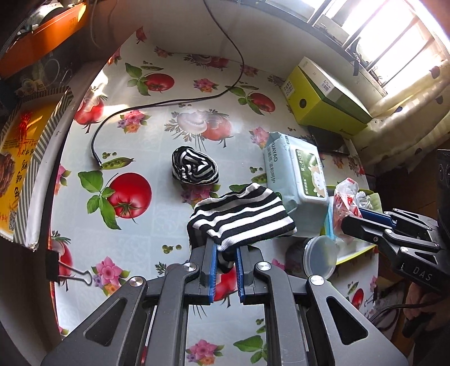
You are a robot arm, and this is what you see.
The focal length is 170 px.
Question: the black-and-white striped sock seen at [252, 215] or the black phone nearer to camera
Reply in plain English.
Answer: The black-and-white striped sock sits closer.

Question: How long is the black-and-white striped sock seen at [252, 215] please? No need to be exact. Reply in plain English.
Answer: About 7 centimeters.

